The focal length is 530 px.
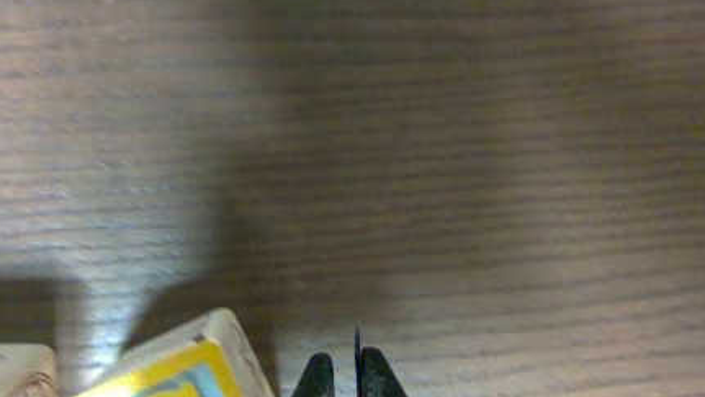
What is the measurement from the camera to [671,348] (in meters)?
0.136

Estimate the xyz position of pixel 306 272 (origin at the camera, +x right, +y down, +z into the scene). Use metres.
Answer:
(-0.011, 0.017, 0.124)

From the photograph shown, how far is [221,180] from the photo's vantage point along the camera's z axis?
122 millimetres

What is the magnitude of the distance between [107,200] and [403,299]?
0.237ft

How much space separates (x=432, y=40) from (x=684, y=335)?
0.322ft

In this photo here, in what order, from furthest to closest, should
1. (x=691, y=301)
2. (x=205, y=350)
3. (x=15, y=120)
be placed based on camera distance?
1. (x=691, y=301)
2. (x=15, y=120)
3. (x=205, y=350)

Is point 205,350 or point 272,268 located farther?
point 272,268

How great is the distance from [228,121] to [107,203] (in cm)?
3.3

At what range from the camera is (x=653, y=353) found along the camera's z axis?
0.135 m

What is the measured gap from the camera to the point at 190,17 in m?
0.122

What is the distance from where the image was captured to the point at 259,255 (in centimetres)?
12.3

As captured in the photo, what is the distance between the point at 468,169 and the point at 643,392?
0.236 ft

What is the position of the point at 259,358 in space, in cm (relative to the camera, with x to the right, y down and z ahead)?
(-2.2, 3.7, 12.2)

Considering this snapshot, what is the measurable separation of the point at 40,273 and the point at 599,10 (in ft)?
0.488

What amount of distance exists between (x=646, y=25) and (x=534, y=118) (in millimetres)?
39

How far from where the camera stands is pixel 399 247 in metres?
0.127

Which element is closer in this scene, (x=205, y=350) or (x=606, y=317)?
(x=205, y=350)

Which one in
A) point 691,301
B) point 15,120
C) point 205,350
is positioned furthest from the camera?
point 691,301

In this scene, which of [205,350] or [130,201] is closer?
[205,350]

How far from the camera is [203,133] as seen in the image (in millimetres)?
122

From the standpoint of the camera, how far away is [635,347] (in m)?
0.134

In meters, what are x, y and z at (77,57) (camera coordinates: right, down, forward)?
(-0.063, -0.032, 0.119)

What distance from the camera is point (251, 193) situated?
0.403 feet
